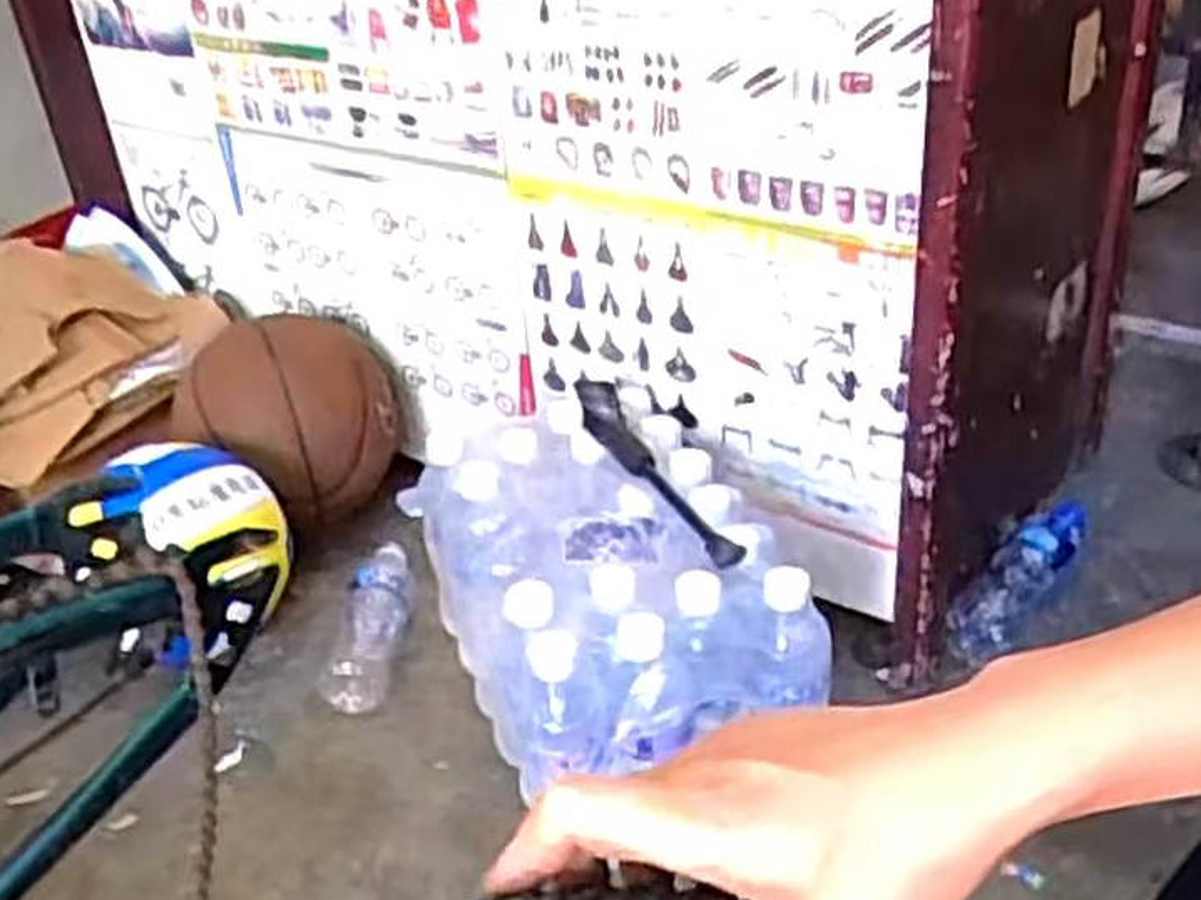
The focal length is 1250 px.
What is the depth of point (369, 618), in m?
1.184
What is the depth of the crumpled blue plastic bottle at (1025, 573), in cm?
116.5
